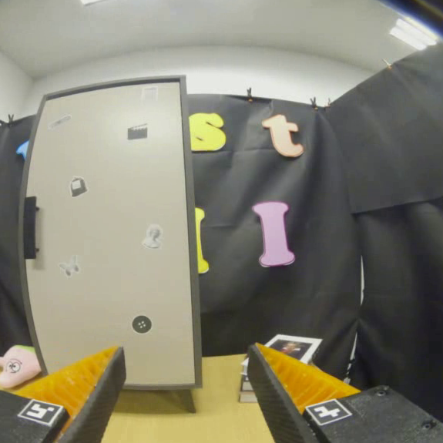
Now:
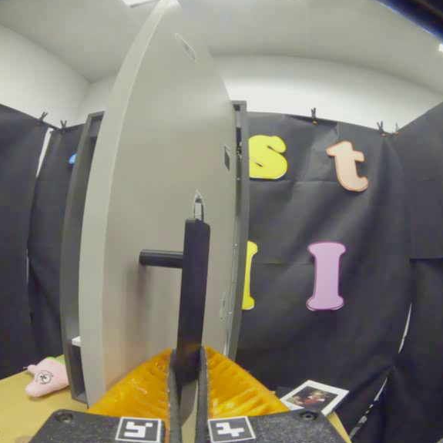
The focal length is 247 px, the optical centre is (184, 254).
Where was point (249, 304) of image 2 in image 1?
[204, 268]
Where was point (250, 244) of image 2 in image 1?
[198, 211]
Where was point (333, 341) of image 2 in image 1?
[291, 292]
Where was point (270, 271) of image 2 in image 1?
[219, 234]
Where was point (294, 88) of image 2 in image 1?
[232, 73]
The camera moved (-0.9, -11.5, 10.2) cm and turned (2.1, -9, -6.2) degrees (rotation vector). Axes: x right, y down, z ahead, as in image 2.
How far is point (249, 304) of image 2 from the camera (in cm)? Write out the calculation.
In image 1: (204, 268)
Lens distortion: too large to triangulate
Depth ≈ 91.9 cm
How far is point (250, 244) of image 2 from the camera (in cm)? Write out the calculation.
In image 1: (198, 211)
Lens distortion: too large to triangulate
Depth ≈ 94.3 cm
